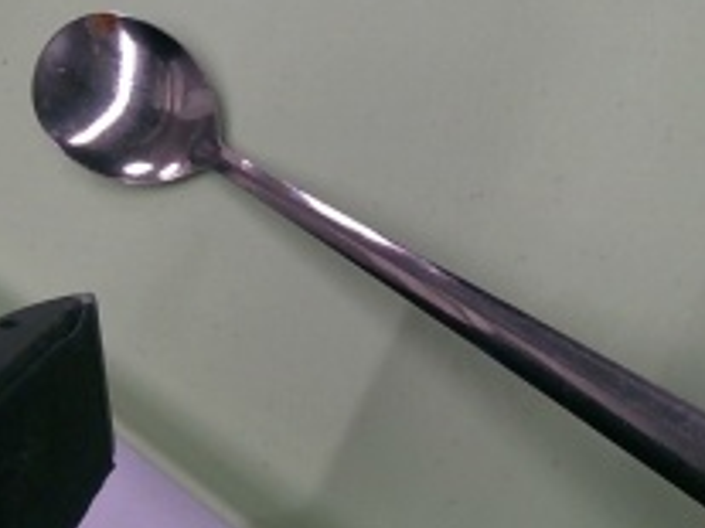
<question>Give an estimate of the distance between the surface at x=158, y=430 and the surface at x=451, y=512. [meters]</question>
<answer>~0.060 meters</answer>
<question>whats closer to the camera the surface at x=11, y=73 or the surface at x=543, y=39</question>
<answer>The surface at x=543, y=39</answer>
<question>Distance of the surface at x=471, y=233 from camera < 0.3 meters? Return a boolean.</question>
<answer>True</answer>
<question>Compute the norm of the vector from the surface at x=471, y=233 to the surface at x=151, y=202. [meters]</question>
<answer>~0.076 meters</answer>
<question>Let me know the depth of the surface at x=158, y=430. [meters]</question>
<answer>~0.146 meters</answer>
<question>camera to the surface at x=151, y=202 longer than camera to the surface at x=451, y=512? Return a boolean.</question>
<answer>True</answer>
